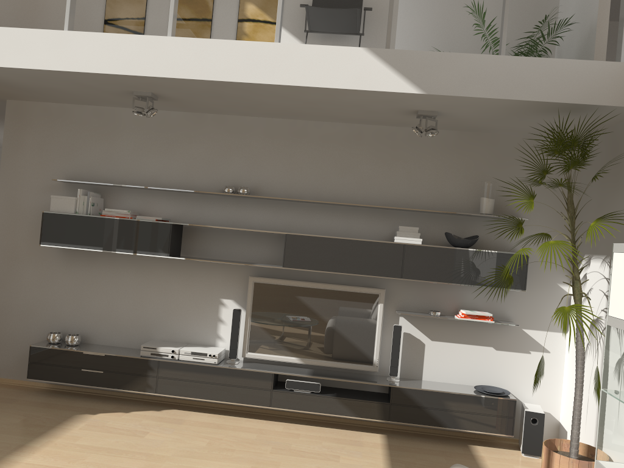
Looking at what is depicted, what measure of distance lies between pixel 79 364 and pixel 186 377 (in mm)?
970

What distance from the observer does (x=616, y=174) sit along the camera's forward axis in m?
4.04

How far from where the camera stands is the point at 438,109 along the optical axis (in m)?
4.14

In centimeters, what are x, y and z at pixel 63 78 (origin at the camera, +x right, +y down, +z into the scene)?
(-194, -121, 421)

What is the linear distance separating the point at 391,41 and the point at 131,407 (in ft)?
13.2

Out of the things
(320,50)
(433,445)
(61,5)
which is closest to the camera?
(320,50)

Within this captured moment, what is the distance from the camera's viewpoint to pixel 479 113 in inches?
163

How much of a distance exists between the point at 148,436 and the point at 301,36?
3650 mm

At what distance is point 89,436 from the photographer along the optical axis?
4.06 m

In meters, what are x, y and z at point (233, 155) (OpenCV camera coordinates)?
(-0.73, -0.73, 4.99)

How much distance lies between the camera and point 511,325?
455 cm

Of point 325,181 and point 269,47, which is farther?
point 325,181

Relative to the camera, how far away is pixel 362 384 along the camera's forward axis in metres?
4.85

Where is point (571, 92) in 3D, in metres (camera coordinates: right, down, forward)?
(1.77, -0.96, 3.67)

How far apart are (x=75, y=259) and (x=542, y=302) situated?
4.28 meters

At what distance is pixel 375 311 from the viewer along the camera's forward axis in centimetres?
477

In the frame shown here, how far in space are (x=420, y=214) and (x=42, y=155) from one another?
360 centimetres

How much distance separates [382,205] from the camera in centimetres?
487

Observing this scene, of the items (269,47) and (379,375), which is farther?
(379,375)

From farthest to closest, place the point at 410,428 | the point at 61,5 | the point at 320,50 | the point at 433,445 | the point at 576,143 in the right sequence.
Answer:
the point at 61,5 > the point at 410,428 > the point at 433,445 > the point at 320,50 > the point at 576,143

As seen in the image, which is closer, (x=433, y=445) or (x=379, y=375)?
(x=433, y=445)

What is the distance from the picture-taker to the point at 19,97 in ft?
16.5

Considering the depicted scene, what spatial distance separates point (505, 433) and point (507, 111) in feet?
8.50
